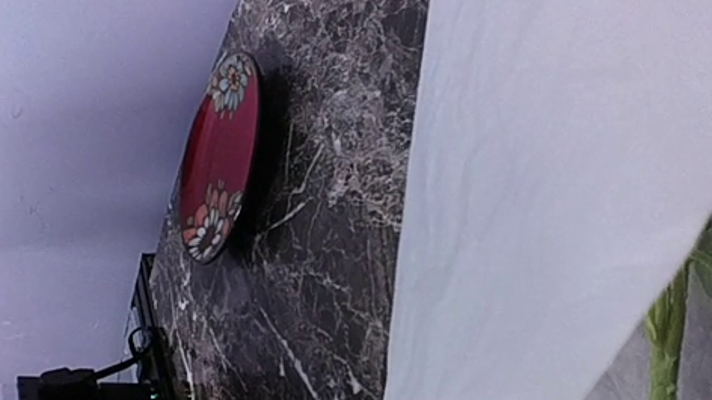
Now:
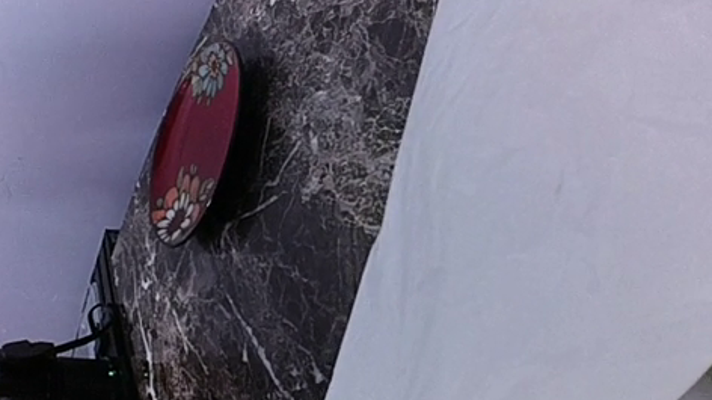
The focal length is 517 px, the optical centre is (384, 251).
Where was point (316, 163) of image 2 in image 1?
[340, 165]
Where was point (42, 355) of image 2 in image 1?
[83, 381]
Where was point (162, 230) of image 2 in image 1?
[193, 248]
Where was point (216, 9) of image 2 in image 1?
[233, 24]
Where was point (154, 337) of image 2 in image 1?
[194, 357]
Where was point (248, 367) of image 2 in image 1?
[285, 381]
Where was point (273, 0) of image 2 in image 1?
[287, 7]
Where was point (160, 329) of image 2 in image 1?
[199, 349]
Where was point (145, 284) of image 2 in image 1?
[182, 305]
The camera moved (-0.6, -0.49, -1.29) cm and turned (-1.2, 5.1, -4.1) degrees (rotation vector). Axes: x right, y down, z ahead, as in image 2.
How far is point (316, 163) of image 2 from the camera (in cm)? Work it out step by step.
Match in image 1: (340, 165)
Lens distortion: small
Corrected for the turn = (340, 165) rotated by (1.2, -5.1, 4.1) degrees = (300, 148)
Disparity in x = 300 − 316 = -16 px
Pixels from centre = 300 − 384 = -84 px
Depth = (focal length × move right − pixels from centre × move ahead) ÷ disparity = (517 × (-0.6) − (-84) × (-1.29)) ÷ (-16) = (-310.2 − 108.36) ÷ (-16) = -418.56 ÷ (-16) = 26.2 cm
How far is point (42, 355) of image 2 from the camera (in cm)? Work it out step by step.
Match in image 1: (83, 381)
Lens distortion: too large to triangulate
Depth ≈ 38.0 cm
